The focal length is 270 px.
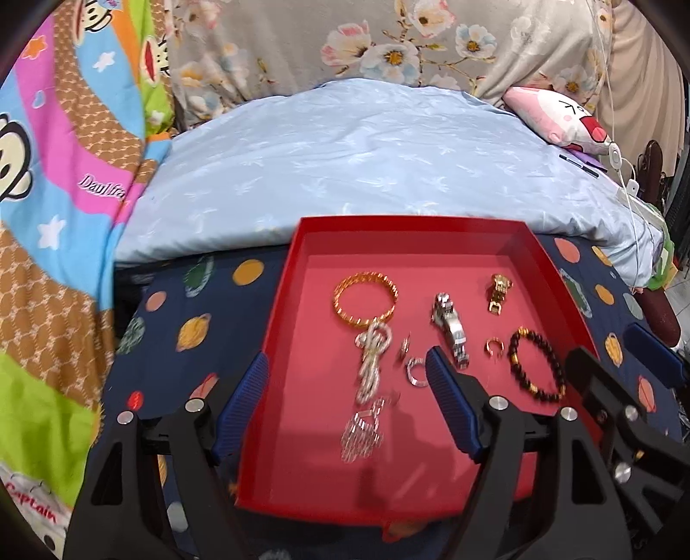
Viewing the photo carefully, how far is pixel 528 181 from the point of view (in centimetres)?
34.4

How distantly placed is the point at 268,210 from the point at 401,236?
0.500 feet

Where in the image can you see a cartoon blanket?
(64,173)

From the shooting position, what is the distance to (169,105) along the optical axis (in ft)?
1.85

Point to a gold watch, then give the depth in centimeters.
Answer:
[499,288], 21.5 centimeters

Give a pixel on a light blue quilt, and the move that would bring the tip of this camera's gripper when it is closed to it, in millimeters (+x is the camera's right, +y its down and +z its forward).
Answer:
(366, 164), offset (31, -202, 229)

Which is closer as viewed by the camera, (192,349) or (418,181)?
(192,349)

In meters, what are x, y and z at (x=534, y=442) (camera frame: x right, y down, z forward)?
(0.060, 0.052, 0.056)

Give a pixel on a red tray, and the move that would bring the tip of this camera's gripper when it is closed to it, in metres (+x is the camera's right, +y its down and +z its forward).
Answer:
(277,328), offset (-0.047, -0.001, 0.046)

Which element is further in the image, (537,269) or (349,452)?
(537,269)

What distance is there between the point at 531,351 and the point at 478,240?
0.13 metres

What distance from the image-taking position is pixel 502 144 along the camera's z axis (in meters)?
0.49

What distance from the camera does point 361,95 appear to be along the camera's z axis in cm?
72.3

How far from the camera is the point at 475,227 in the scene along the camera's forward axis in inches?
9.68

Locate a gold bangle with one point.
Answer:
[365,298]

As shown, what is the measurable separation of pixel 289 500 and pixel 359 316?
15.8 cm

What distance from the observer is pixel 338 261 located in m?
0.27

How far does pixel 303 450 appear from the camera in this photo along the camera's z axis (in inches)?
5.92

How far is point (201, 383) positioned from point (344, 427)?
124 millimetres

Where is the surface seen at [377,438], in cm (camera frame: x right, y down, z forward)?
(2.2, 10.7, 15.5)

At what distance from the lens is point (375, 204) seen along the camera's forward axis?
0.938ft

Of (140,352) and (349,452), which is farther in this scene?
(140,352)

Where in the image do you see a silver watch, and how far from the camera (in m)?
(451, 328), 0.196 m
